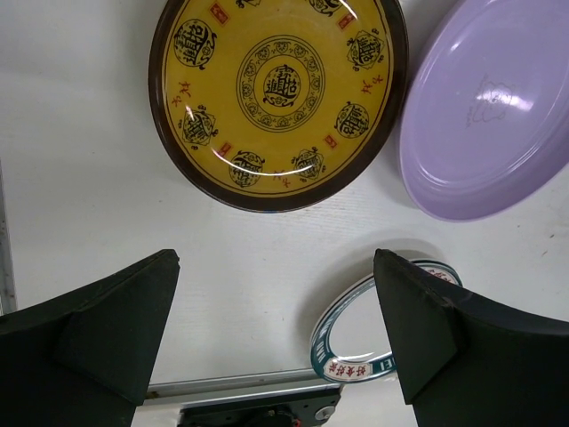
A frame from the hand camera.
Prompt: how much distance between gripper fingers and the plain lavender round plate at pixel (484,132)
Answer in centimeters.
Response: It measures 23.2 cm.

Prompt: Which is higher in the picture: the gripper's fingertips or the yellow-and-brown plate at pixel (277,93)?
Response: The yellow-and-brown plate at pixel (277,93) is higher in the picture.

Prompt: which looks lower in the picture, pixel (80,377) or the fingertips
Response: In the picture, pixel (80,377) appears lower than the fingertips.

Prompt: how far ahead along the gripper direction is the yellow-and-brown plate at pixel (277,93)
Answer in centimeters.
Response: Still 10.3 cm.

